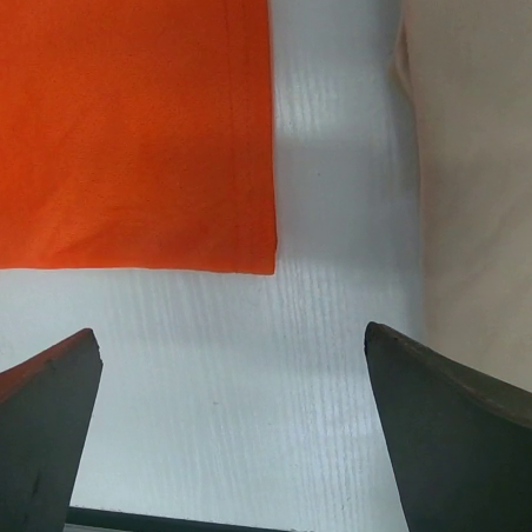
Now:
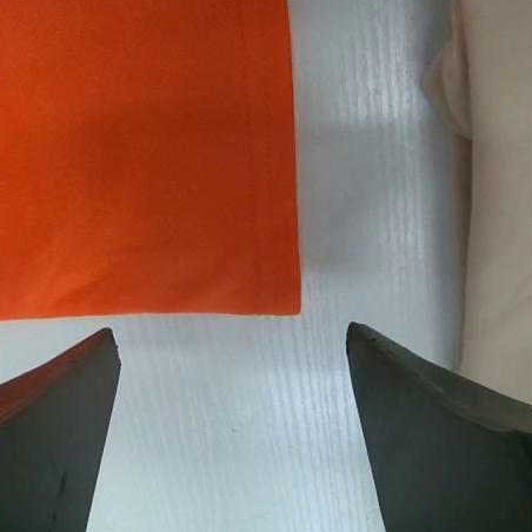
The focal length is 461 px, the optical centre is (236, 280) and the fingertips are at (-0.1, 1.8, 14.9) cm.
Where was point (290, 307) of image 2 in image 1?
[265, 267]
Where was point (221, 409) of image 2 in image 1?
[204, 380]
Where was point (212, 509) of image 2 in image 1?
[194, 484]
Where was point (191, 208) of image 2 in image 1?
[178, 174]
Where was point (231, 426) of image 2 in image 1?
[213, 399]
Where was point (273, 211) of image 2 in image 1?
[252, 180]
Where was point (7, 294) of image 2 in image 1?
[15, 244]
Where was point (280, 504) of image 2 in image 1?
[258, 484]
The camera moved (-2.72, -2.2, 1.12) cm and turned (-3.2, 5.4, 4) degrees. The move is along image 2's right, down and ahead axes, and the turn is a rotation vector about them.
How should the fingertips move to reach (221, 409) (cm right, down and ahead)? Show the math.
Same point in image 1: (204, 380)
Lens distortion: small
Without the rotation = (204, 380) rotated by (3.2, -5.4, -4) degrees = (167, 358)
Disparity in x = 167 - 221 = -54 px
Pixels from centre = 167 - 236 = -69 px
Depth = (focal length * move right - pixels from centre * move ahead) / disparity = (461 * (-2.72) - (-69) * 1.12) / (-54) = (-1253.92 - (-77.28)) / (-54) = -1176.64 / (-54) = 21.8 cm
Right of the camera = (x - centre x) * depth / focal length = (221 - 236) * 21.8 / 461 = -0.7 cm
Down from the camera = (y - centre y) * depth / focal length = (409 - 280) * 21.8 / 461 = 6.1 cm
Offset = (right, down, depth) - fingertips = (-0.7, 6.1, 21.8) - (-0.1, 1.8, 14.9) = (-0.6, 4.3, 6.9) cm
If I closed now, would that point be between the fingertips? no
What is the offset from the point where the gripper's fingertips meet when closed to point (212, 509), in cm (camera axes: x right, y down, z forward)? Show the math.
Same point in image 1: (194, 484)
Lens distortion: small
Without the rotation = (194, 484) rotated by (3.2, -5.4, -4) degrees = (165, 460)
Disparity in y = 460 - 509 = -49 px
Pixels from centre = 460 - 280 = 180 px
Depth = (focal length * move down - pixels from centre * move ahead) / disparity = (461 * (-2.2) - 180 * 1.12) / (-49) = (-1014.2 - 201.6) / (-49) = -1215.8 / (-49) = 24.8 cm
Right of the camera = (x - centre x) * depth / focal length = (212 - 236) * 24.8 / 461 = -1.3 cm
Down from the camera = (y - centre y) * depth / focal length = (509 - 280) * 24.8 / 461 = 12.3 cm
Offset = (right, down, depth) - fingertips = (-1.3, 12.3, 24.8) - (-0.1, 1.8, 14.9) = (-1.2, 10.5, 9.9) cm
If I closed now, would that point be between the fingertips? no
